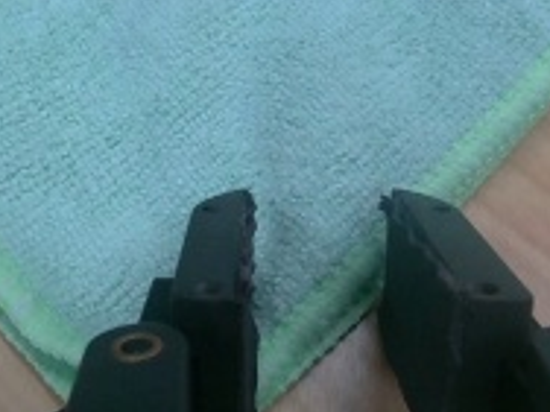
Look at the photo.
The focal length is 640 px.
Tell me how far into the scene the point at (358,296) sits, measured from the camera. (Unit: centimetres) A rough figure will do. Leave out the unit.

10

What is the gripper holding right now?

Nothing, its jaws are open

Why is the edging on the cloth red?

The edging isn't red; it's green.

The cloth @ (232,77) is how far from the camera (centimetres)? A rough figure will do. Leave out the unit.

11

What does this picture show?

A black two-fingered gripper is open above a light blue-green cloth with a bright green edge, lying on a light brown surface.

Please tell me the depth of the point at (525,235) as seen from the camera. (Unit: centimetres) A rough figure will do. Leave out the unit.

12

